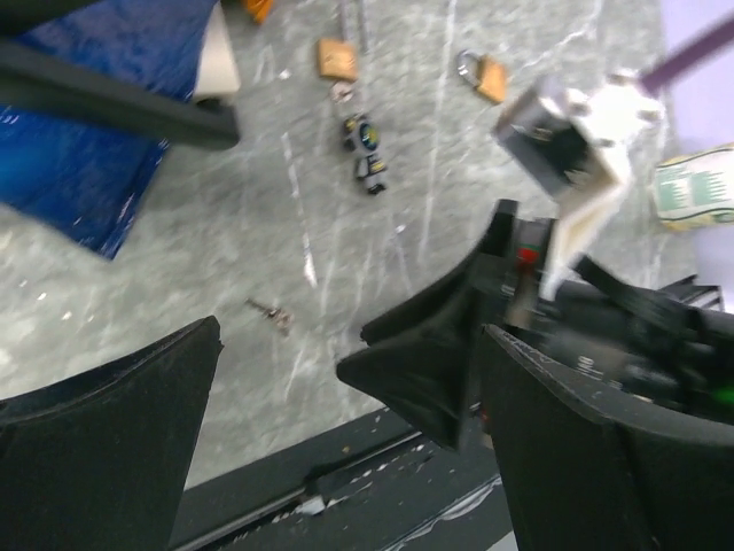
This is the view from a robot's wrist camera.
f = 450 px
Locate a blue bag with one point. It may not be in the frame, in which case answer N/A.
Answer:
(90, 172)
